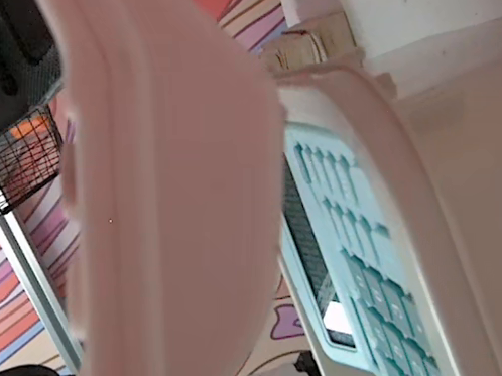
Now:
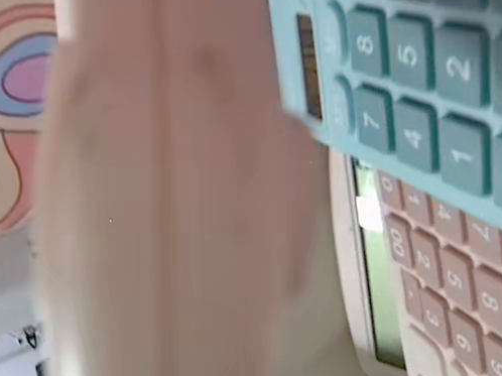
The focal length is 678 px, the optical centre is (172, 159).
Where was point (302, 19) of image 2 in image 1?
[351, 299]
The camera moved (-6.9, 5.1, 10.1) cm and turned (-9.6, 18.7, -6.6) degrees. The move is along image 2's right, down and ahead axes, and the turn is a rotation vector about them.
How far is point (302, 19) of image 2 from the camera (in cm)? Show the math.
Match in image 1: (351, 299)
Lens distortion: small, but non-square pixels can throw off triangulation
Estimated depth ≈ 22.0 cm
